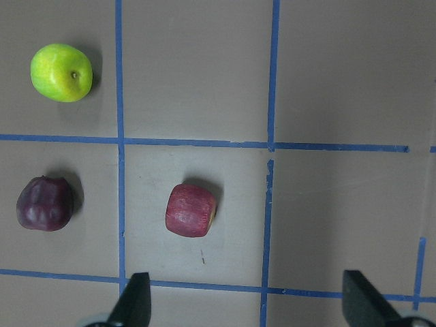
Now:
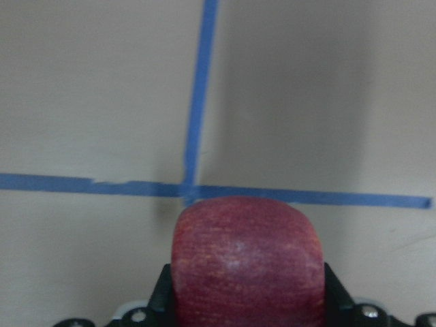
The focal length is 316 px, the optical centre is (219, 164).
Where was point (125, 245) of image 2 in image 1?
[242, 171]
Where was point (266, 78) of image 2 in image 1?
[305, 90]
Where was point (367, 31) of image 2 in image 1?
[360, 60]
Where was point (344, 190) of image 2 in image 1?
[352, 144]
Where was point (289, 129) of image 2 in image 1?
[319, 114]
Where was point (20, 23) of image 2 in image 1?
[199, 80]
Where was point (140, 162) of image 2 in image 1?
[247, 134]
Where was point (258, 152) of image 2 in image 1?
[303, 126]
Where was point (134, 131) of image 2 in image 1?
[244, 120]
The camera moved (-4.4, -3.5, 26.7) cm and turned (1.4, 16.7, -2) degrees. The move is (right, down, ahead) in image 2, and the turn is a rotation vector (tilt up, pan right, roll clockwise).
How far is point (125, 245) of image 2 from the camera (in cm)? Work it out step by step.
Match in image 1: (242, 171)
Lens distortion: small
With the camera's turn undone = (242, 171) rotated by (-1.4, -16.7, 2) degrees = (148, 178)
Shift in y = 178 - 245 = -67 px
Pixels from centre = 178 - 164 = 14 px
Depth = (focal length · move down - pixels from centre · move ahead) / shift = (316 · (-3.5) - 14 · 26.7) / (-67) = (-1106 - 373.8) / (-67) = -1479.8 / (-67) = 22.1 cm
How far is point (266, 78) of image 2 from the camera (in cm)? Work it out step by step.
Match in image 1: (305, 90)
Lens distortion: small
With the camera's turn undone = (305, 90) rotated by (-1.4, -16.7, 2) degrees = (213, 102)
Shift in x = 213 - 266 = -53 px
Pixels from centre = 213 - 219 = -6 px
Depth = (focal length · move right - pixels from centre · move ahead) / shift = (316 · (-4.4) - (-6) · 26.7) / (-53) = (-1390.4 - (-160.2)) / (-53) = -1230.2 / (-53) = 23.2 cm
